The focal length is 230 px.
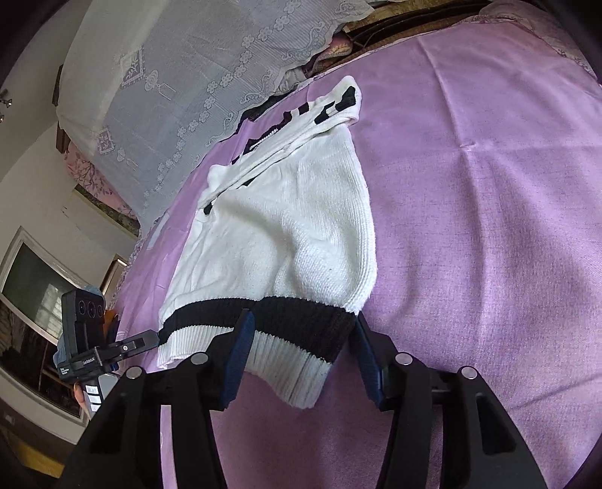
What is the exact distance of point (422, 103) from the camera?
0.181 metres

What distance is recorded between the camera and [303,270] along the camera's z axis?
13.8cm

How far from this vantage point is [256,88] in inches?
23.24

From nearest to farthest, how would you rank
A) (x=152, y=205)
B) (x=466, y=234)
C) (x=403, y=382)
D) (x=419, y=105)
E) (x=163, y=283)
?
(x=403, y=382)
(x=466, y=234)
(x=419, y=105)
(x=163, y=283)
(x=152, y=205)

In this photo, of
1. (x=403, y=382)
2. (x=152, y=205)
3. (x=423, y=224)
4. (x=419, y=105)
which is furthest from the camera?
(x=152, y=205)

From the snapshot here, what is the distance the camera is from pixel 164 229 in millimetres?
643

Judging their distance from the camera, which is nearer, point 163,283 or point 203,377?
point 203,377

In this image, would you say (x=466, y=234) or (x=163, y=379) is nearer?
(x=163, y=379)

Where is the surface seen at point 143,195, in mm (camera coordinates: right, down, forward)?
(-814, -318, 964)

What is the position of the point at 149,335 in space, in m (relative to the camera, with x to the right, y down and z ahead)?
(-0.163, 0.084, 0.200)

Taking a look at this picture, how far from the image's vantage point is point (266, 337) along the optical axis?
0.418 feet

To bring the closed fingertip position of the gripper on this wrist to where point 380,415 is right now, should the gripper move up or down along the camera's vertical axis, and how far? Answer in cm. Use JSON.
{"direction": "down", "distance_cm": 3.2}

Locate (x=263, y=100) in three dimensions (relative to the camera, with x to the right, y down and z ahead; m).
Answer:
(-0.124, -0.504, 0.623)

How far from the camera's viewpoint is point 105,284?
4.373 ft

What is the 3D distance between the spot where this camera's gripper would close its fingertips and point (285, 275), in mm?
36

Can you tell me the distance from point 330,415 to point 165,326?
0.766ft

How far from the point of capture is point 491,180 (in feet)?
0.311

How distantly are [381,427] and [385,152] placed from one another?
18.8cm

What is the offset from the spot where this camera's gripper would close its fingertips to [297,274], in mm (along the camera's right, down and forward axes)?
(-4, -26, 12)

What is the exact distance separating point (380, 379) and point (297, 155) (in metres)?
0.263

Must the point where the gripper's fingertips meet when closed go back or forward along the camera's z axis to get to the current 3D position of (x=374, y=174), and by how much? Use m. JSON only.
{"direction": "forward", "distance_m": 0.035}

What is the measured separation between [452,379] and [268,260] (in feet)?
0.492

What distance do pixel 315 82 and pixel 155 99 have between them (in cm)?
65.7

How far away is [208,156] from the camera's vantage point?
2.276ft

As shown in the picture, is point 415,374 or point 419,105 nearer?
point 415,374

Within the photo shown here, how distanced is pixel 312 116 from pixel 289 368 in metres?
0.350

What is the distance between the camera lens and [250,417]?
122 mm
